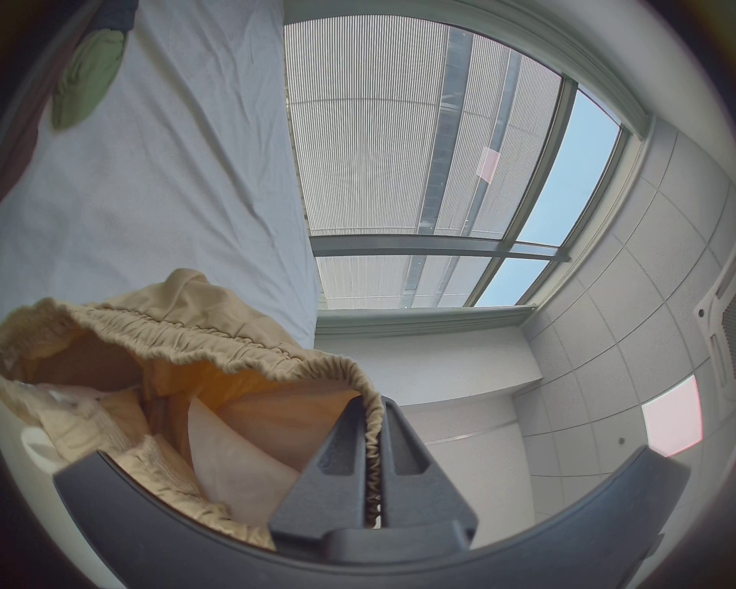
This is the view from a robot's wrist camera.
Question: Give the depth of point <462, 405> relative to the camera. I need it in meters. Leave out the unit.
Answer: 2.21

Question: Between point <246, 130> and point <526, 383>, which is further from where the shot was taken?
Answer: point <526, 383>

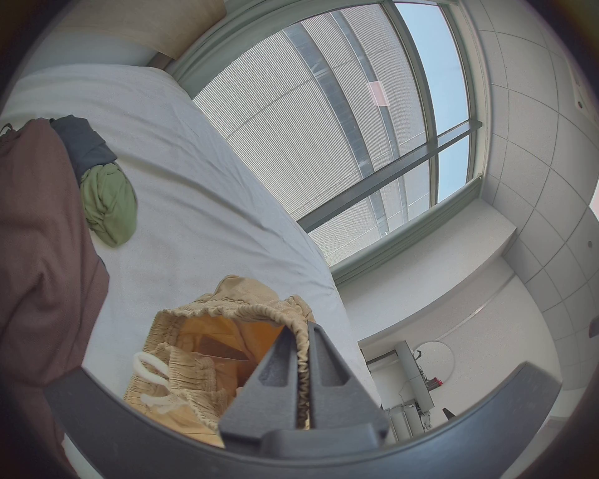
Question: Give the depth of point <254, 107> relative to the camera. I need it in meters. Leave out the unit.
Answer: 0.87

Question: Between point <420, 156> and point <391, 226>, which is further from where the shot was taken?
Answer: point <391, 226>

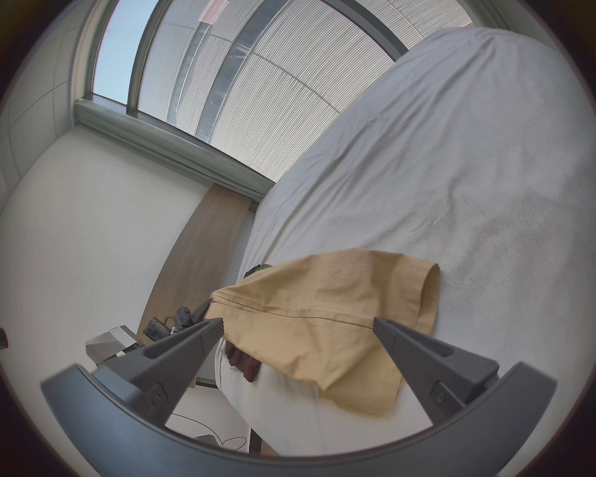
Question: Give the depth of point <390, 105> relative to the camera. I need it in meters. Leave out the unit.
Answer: 0.41

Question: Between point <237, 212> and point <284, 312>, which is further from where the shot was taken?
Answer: point <237, 212>

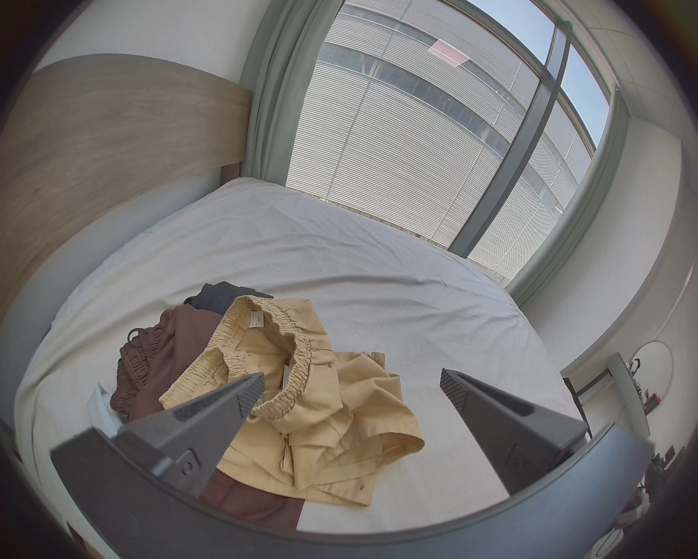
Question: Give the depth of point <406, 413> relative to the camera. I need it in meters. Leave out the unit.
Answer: 0.24

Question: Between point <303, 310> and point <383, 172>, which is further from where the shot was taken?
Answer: point <383, 172>

